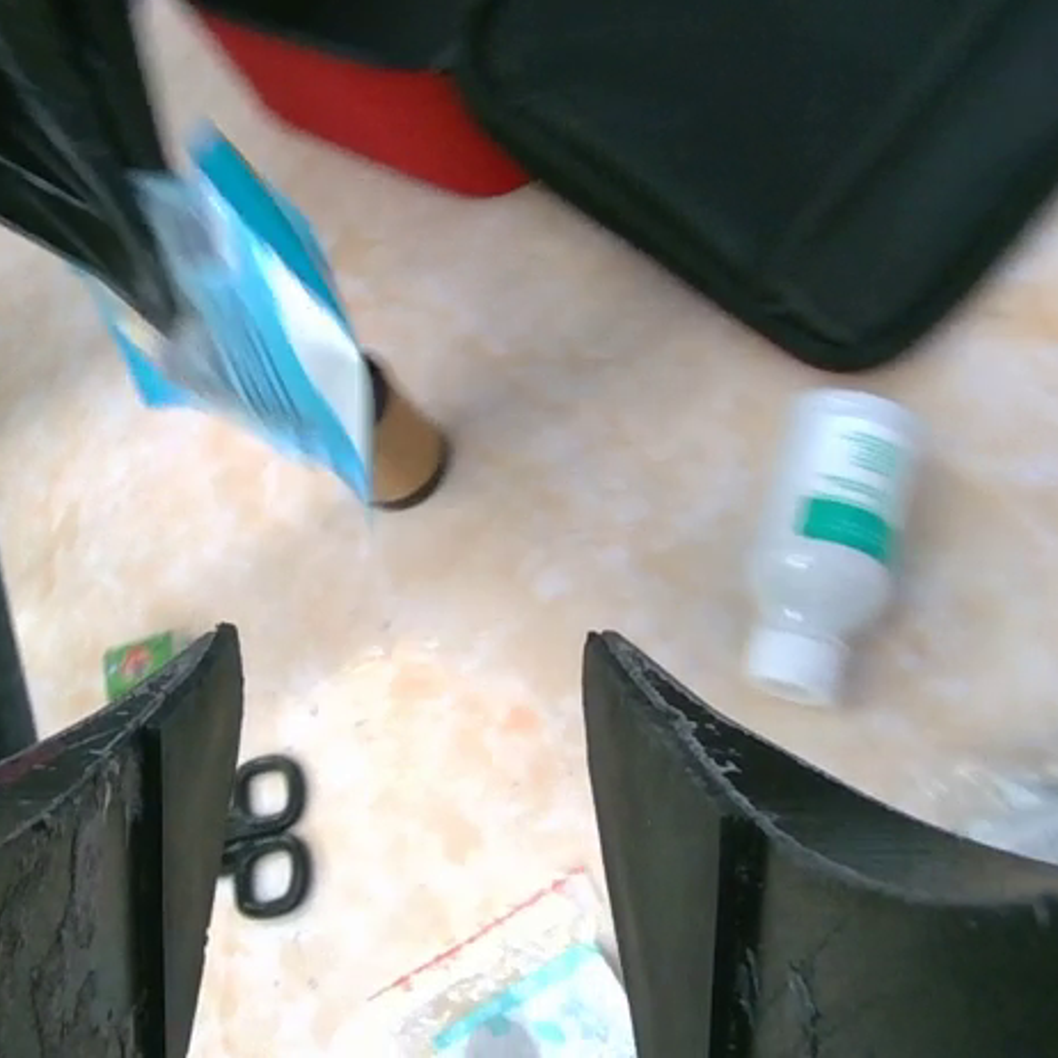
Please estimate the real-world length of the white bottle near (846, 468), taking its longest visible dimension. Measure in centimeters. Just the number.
10.2
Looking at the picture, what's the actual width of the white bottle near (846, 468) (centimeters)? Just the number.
4.2
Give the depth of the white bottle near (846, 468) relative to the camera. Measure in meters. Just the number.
0.317
